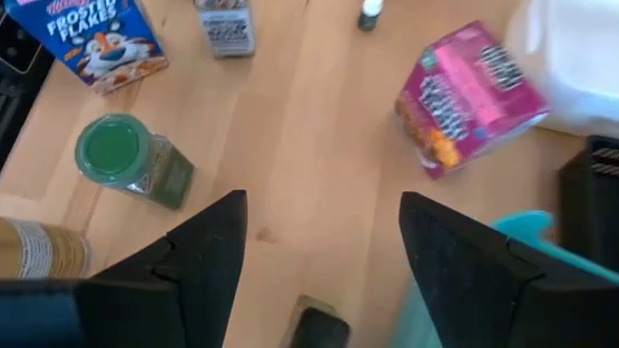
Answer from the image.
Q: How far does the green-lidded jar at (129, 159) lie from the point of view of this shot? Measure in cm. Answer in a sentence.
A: The green-lidded jar at (129, 159) appears at a camera distance of 21.2 centimetres.
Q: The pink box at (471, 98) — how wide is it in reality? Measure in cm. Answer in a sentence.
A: The span of the pink box at (471, 98) from edge to edge is 7.0 centimetres.
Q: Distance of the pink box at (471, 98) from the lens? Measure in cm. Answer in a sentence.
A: The distance between the lens and the pink box at (471, 98) is 21.1 centimetres.
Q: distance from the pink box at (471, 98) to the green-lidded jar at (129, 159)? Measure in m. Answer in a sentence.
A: The estimated distance from the green-lidded jar at (129, 159) to the pink box at (471, 98) is 0.203 metres.
